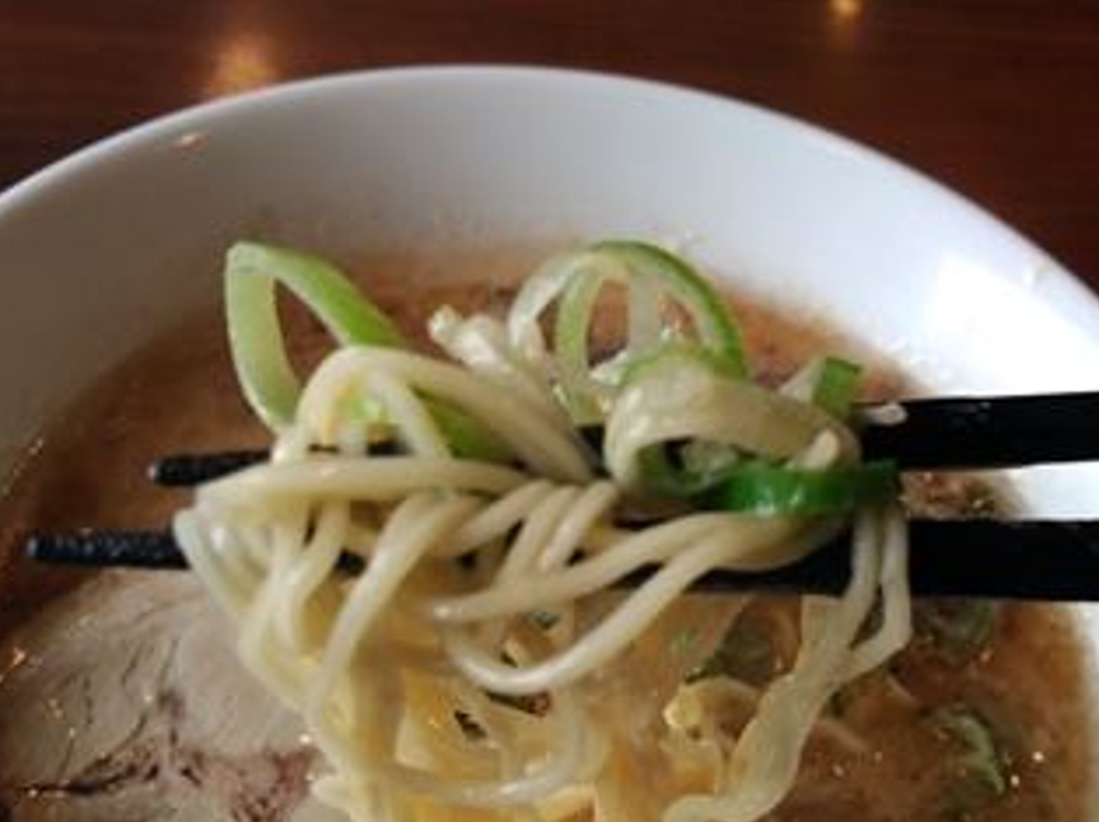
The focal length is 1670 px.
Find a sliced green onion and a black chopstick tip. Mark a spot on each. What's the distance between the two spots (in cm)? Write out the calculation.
Sliced green onion: pixel (341, 323), depth ≈ 18.9 cm
Black chopstick tip: pixel (110, 550), depth ≈ 17.7 cm
Difference across the image ≈ 3.3 cm
Depth difference = 18.9 - 17.7 = 1.2 cm
Distance = √(difference across the image² + depth difference²) = √(3.3² + 1.2²) = 3.5 cm
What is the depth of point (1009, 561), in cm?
18.1
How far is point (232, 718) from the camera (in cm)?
25.7
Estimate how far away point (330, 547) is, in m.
0.173
